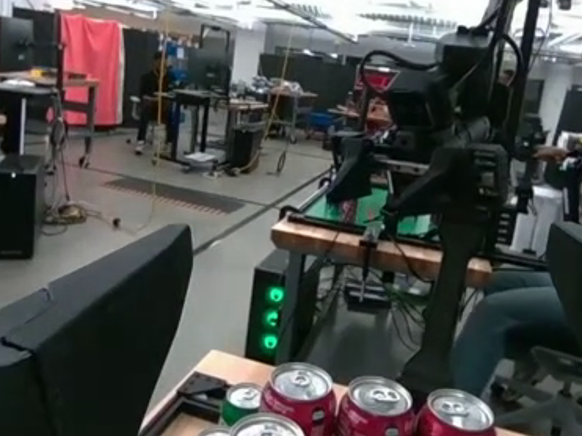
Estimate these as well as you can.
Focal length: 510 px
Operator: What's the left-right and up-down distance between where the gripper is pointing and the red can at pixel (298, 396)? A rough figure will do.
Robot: left: 3 centimetres; down: 27 centimetres
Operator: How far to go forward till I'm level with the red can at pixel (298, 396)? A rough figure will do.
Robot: 23 centimetres
